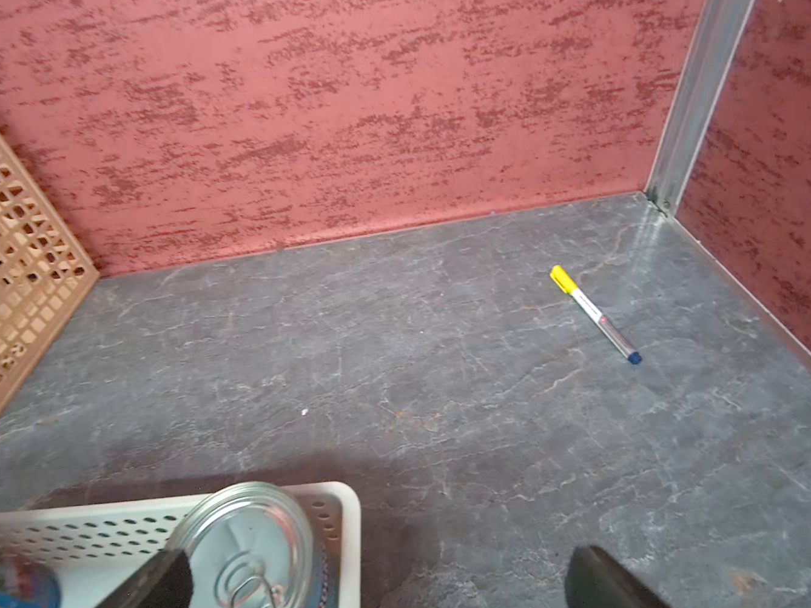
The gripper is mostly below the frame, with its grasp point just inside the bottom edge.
Input: How far must you still advance to be level with the silver-topped can @ 264,607?
Output: The forward distance from the fingertips along the tool axis to the silver-topped can @ 264,607 is 5.7 cm.
Input: How far do I shift left or right to line up with the silver-topped can @ 264,607?
Output: The lateral move that lines the hand up with the silver-topped can @ 264,607 is 5.2 cm to the left.
Input: Wrist camera view: which way, up or down, to aim the gripper at the silver-topped can @ 264,607?
Output: Pointing the TCP at the silver-topped can @ 264,607 means moving it in the image down.
